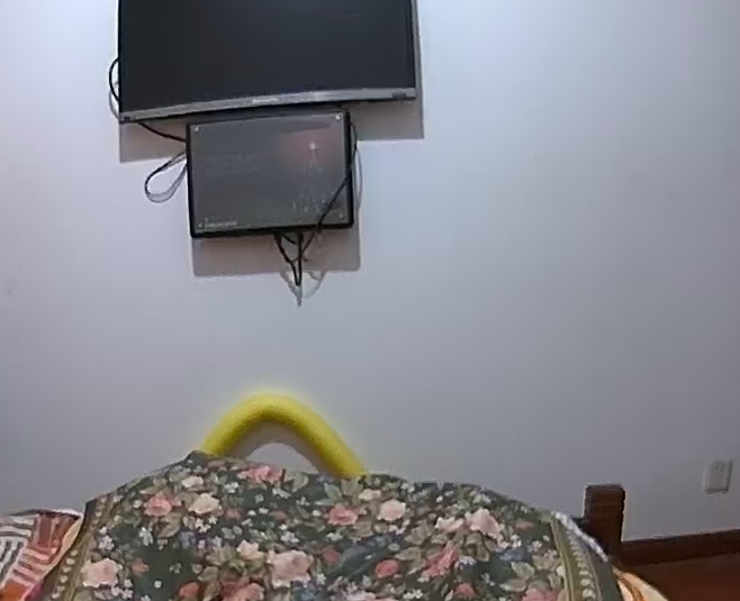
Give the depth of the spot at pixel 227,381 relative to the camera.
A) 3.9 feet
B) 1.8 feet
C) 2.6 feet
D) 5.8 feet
D) 5.8 feet
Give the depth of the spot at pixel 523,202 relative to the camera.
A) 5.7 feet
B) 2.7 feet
A) 5.7 feet
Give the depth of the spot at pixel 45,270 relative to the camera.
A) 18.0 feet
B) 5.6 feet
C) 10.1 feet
B) 5.6 feet
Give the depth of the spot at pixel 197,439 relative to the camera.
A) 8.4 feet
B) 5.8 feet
B) 5.8 feet
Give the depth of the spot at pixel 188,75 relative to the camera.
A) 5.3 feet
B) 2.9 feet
A) 5.3 feet
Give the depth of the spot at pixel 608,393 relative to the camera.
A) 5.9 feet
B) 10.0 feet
A) 5.9 feet
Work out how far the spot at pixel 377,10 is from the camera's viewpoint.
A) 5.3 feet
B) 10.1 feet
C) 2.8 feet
A) 5.3 feet
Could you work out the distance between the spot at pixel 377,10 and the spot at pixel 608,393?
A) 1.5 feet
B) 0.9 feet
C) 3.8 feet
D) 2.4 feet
C) 3.8 feet
